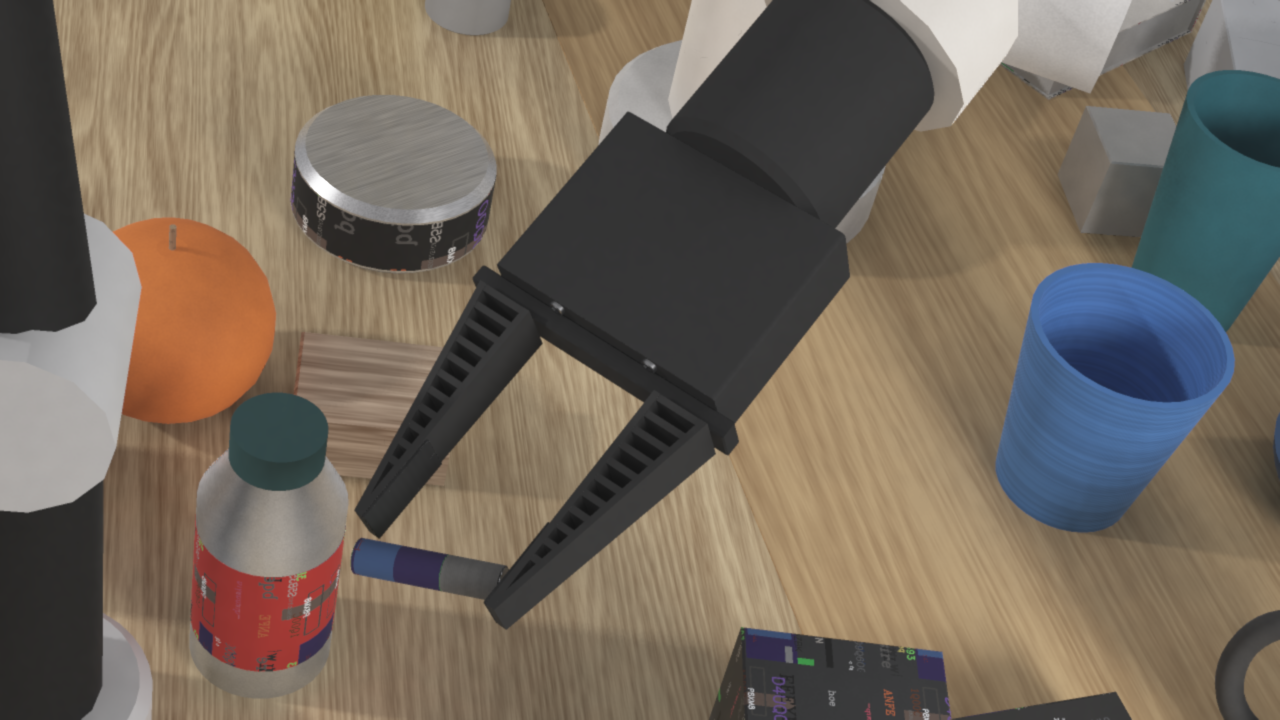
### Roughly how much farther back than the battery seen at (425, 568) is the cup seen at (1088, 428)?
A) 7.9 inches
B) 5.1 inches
A)

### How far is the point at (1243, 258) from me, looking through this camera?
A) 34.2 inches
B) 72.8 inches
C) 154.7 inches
A)

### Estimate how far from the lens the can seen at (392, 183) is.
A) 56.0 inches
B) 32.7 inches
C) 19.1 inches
B)

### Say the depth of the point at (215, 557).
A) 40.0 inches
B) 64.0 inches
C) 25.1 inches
C)

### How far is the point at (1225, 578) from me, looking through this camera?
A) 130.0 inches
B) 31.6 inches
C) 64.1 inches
B)

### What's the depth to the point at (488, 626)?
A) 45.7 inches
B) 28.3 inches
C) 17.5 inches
B)

